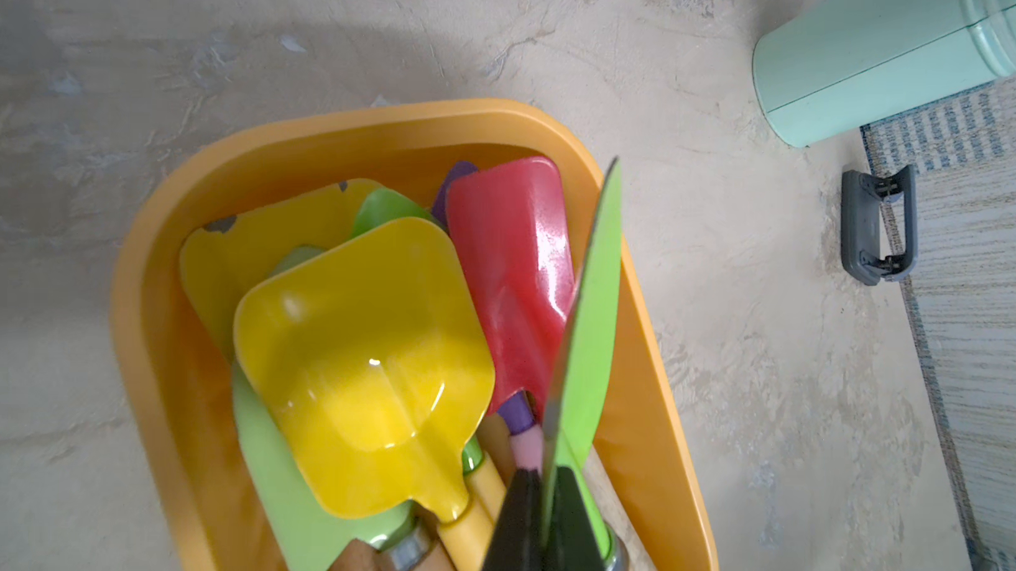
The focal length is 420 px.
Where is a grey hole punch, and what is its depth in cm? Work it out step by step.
Pixel: (877, 227)
Endpoints: (877, 176), (880, 281)
Size in the image = sqrt((880 - 877)^2 + (281 - 176)^2) = 105 px
Actual size ≈ 10.6 cm
Depth = focal length * actual size / size in the image = 420 * 10.6 / 105 = 42.4 cm
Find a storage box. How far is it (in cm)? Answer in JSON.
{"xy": [355, 127], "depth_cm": 13.2}
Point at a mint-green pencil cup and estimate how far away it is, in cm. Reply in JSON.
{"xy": [886, 53], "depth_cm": 29.5}
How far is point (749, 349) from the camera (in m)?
0.320
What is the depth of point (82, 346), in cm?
13.9
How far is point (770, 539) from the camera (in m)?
0.301
